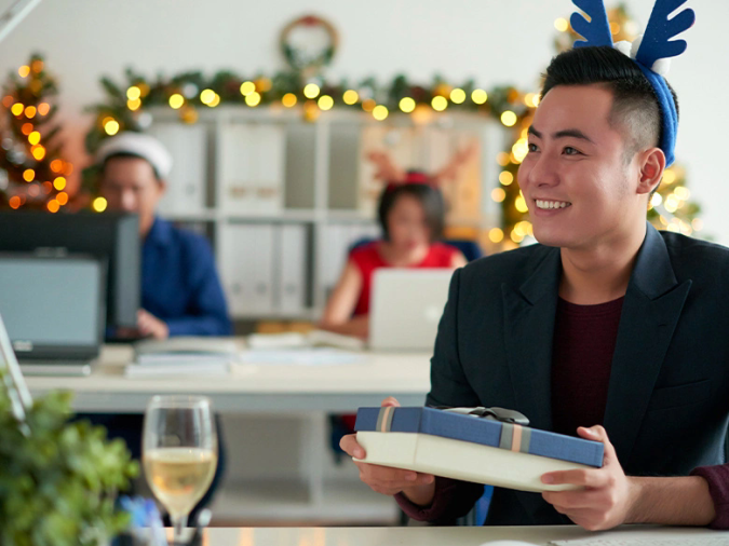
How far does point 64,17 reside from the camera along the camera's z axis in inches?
177

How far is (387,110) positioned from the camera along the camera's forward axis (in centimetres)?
414

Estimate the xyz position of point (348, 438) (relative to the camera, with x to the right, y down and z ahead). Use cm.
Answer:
(-2, 20, 104)

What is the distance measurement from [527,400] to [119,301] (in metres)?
1.42

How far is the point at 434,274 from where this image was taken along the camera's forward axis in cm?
257

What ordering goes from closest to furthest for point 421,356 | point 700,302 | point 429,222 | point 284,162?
point 700,302 → point 421,356 → point 429,222 → point 284,162

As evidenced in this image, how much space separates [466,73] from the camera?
4.65m

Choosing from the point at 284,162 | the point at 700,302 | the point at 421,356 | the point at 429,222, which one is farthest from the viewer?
the point at 284,162

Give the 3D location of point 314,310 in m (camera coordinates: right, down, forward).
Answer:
(-0.25, 0.19, 4.25)

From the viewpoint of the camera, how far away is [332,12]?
4.58m

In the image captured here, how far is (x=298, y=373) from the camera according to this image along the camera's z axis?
218 cm

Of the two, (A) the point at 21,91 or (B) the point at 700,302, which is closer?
(B) the point at 700,302

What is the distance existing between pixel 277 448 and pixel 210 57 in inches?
82.8

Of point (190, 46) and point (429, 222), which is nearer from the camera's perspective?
point (429, 222)

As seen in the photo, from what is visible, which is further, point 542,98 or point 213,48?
point 213,48

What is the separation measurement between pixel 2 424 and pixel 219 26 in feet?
13.9

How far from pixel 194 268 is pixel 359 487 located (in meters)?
1.40

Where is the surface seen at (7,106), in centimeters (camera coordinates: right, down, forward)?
(-166, -78, 398)

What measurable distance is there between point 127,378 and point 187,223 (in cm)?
231

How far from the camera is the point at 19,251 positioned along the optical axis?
222cm

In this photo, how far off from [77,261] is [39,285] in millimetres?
113

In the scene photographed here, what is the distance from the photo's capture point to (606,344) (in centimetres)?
130

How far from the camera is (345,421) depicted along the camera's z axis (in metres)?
3.46
